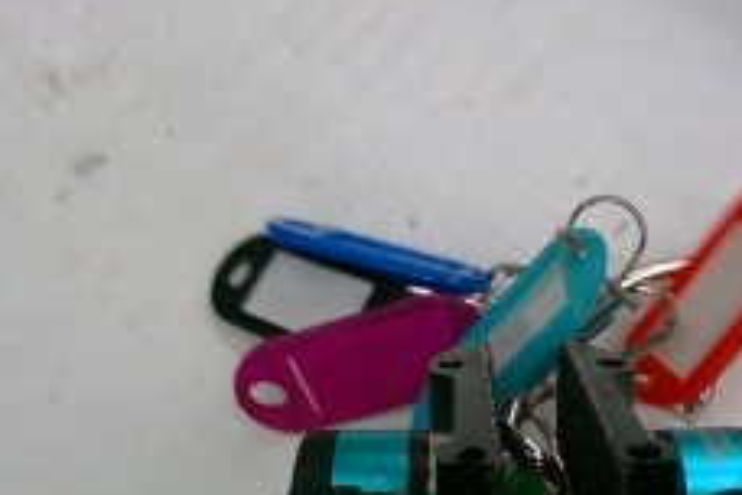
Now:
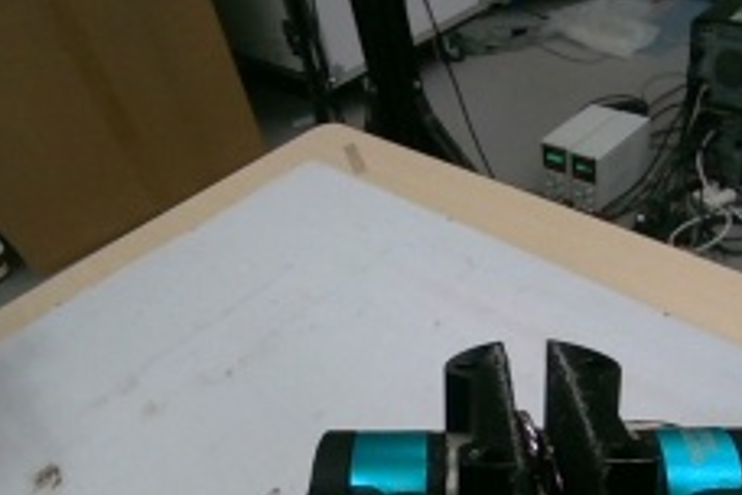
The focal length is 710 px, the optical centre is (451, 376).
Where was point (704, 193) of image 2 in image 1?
out of view
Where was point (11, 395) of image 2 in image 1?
out of view
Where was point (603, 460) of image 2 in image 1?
on the gripper
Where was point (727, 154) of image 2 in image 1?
out of view
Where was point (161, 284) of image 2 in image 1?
out of view
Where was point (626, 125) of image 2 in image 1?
out of view
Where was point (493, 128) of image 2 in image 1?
out of view
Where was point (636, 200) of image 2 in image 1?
out of view
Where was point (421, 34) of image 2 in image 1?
out of view
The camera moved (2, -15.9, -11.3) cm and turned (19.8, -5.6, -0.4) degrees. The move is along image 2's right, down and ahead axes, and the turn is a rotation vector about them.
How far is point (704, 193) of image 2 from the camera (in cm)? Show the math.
Match in image 1: out of view, so can't triangulate
Depth ~ 157.9 cm
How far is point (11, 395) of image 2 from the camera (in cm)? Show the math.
Match in image 1: out of view, so can't triangulate
Depth ~ 51.0 cm
